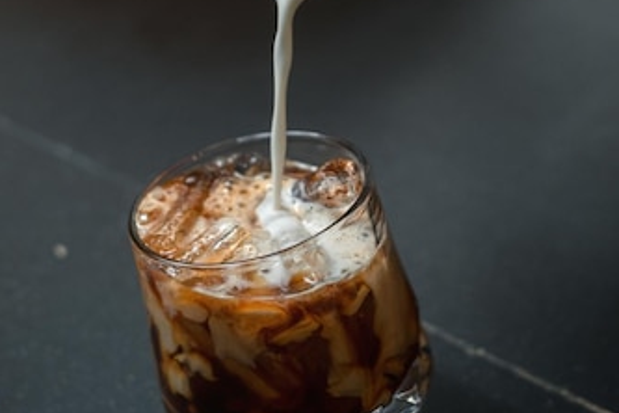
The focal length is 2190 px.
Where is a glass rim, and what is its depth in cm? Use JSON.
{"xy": [229, 155], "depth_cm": 73.6}
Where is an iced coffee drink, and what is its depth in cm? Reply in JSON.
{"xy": [279, 311], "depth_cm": 66.7}
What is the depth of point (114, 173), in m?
0.852
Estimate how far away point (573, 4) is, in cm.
97.0
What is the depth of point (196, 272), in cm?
66.6
